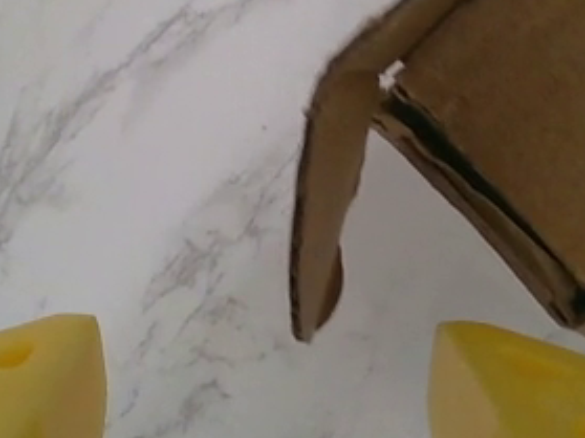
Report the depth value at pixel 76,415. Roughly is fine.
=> It's roughly 9 centimeters from the lens.
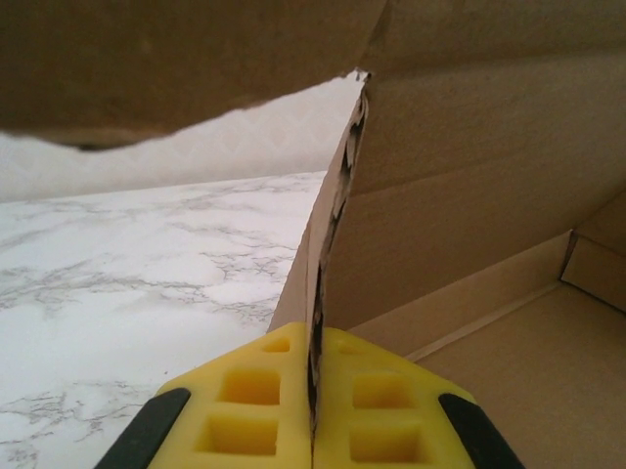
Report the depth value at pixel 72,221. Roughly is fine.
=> It's roughly 43 centimeters from the lens.
